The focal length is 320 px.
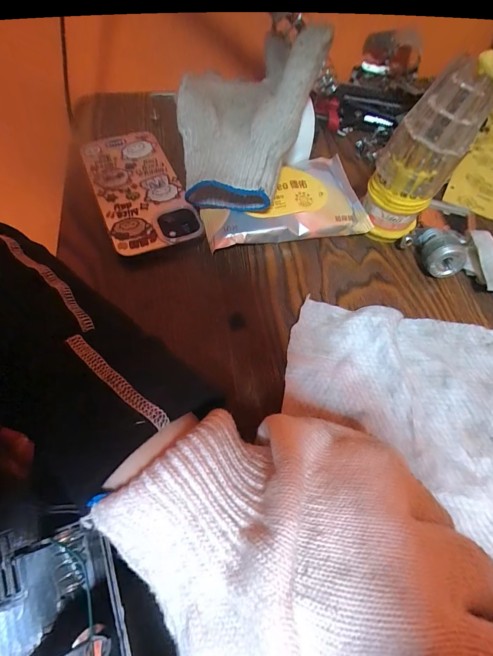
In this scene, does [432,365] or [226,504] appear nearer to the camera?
[226,504]

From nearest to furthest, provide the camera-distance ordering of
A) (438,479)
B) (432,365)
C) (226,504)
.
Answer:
(226,504), (438,479), (432,365)

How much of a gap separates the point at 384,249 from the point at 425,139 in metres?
0.08

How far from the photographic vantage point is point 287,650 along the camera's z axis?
0.09 m

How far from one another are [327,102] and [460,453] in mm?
334

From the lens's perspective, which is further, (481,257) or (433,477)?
(481,257)

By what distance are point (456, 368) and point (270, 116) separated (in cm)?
21.6

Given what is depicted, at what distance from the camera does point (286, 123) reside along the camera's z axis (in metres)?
0.22

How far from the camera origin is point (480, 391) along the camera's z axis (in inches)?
8.47

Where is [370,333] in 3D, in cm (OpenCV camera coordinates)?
(8.7, 0.4, 22.6)

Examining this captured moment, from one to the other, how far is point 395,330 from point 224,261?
0.14m

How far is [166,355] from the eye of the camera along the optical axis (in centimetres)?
21.6

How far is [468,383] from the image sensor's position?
0.22 metres

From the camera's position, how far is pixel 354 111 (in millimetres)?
327

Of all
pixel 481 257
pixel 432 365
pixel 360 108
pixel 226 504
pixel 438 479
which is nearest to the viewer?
pixel 226 504

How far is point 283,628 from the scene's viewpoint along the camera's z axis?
0.284 ft

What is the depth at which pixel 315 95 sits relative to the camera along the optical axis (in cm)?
29.4

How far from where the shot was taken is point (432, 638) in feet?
0.28

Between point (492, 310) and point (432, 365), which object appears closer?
point (432, 365)

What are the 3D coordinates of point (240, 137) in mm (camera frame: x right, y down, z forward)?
(-4, -138, 232)

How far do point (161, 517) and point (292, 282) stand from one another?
0.19 metres

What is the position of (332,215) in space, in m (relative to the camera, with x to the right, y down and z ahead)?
(0.068, -0.089, 0.257)

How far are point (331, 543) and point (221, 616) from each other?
3.8cm
